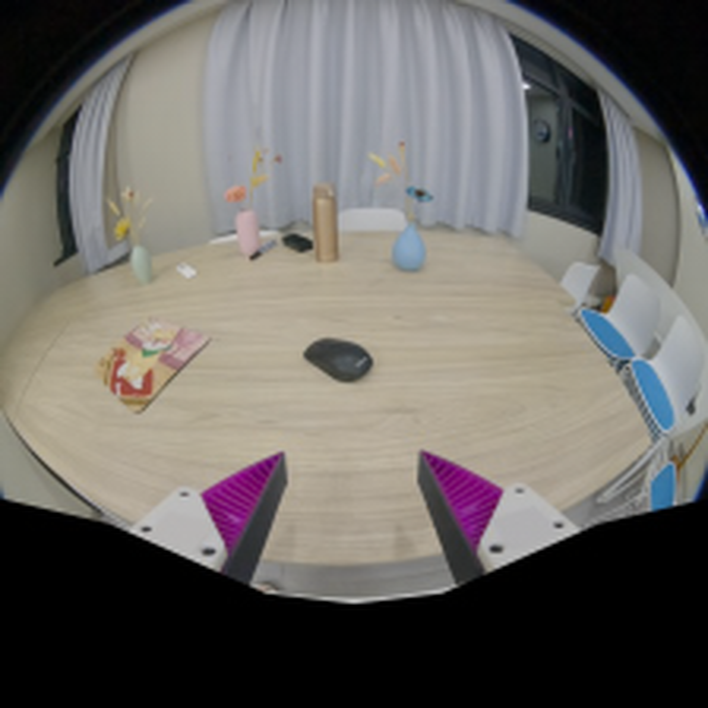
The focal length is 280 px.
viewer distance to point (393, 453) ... 31.3 centimetres.
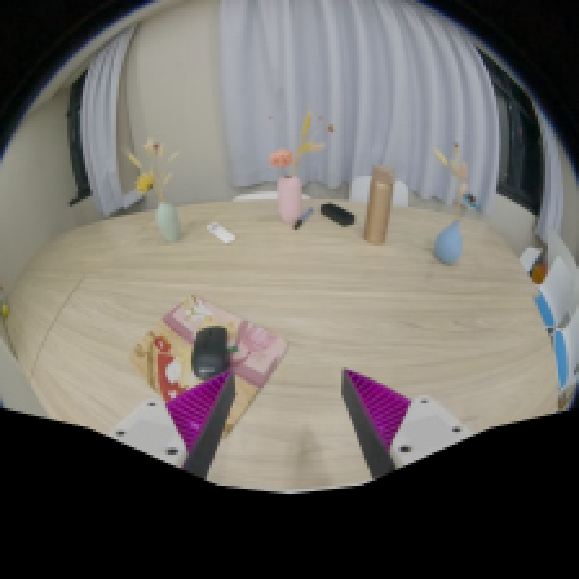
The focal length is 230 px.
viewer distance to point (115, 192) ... 100.7 centimetres.
